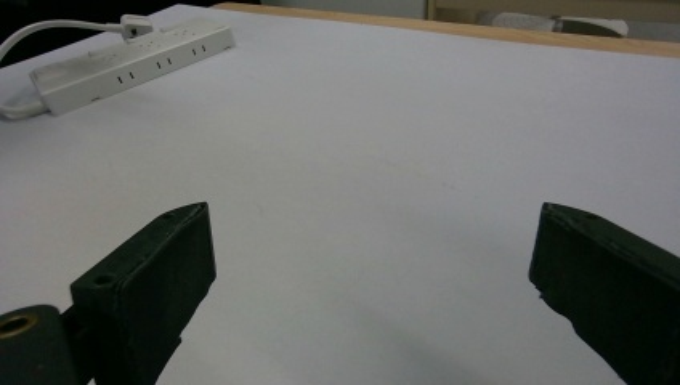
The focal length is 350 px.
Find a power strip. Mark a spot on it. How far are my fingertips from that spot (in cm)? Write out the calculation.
Where the fingertips would meet: pixel (367, 212), depth ≈ 11.2 cm
Power strip: pixel (74, 82), depth ≈ 35.1 cm
Ahead = object depth − fingertip depth = 35.1 − 11.2 = 23.9 cm
Right of the fingertips ≈ -27.8 cm
Down from the fingertips ≈ -11.8 cm
Total distance = √(ahead² + right² + down²) = √(23.9² + (-27.8)² + (-11.8)²) = 38.5 cm
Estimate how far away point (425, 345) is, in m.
0.146
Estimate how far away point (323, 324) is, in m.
0.158
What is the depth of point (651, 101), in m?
0.252
